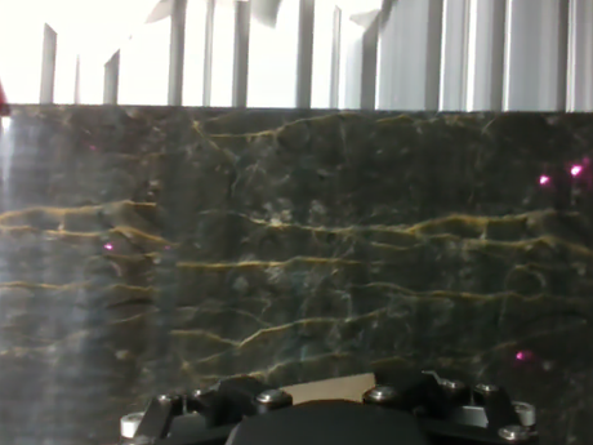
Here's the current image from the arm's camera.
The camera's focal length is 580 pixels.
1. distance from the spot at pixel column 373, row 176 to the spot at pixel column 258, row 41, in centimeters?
My estimate is 10.8 centimeters.
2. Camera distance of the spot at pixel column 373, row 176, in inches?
Estimated at 13.8 inches.
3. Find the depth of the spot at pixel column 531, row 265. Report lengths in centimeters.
Roughly 33.9 centimeters.
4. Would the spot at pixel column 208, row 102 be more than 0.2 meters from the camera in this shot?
Yes.
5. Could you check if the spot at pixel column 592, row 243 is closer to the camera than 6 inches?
No.
